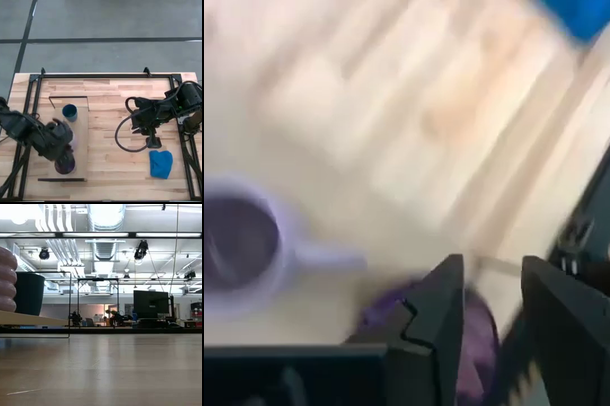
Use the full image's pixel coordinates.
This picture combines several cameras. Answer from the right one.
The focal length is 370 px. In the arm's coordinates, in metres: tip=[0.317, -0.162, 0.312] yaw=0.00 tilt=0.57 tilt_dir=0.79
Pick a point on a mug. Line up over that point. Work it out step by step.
Mug: pixel (215, 241)
Spot straight below the gripper: (358, 239)
Error right in the image ≈ -0.106 m
Error up in the image ≈ 0.003 m
Image right, in the arm's axes = (cos(yaw), sin(yaw)) = (cos(0.00), sin(0.00)) = (1.000, 0.000)
Image up, in the arm's axes = (-sin(yaw), cos(yaw)) = (0.000, 1.000)
Move = error right · image right + error up · image up = -0.106 · (1.000, 0.000) + 0.003 · (0.000, 1.000) = (-0.106, 0.003) m
Target = tip + move = (0.317, -0.162) + (-0.106, 0.003) = (0.211, -0.159) m
Length of the move = √((-0.106)² + 0.003²) = 0.106 m
Lined up before moving (within 0.02 m)? 0.106 ≥ 0.02, so no
